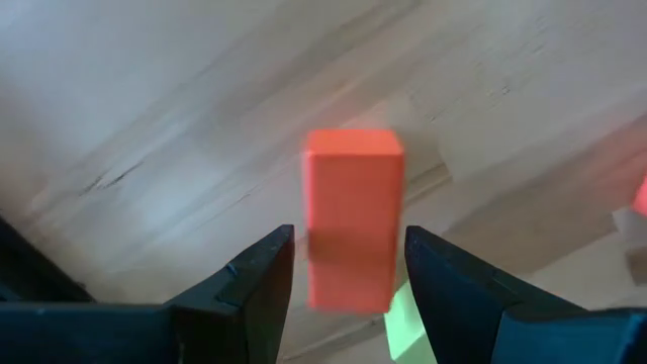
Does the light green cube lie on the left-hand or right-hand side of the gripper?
Right.
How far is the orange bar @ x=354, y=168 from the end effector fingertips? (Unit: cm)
Approximately 2.8 centimetres.
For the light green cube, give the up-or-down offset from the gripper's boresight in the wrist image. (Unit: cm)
Down by 4.6 centimetres.
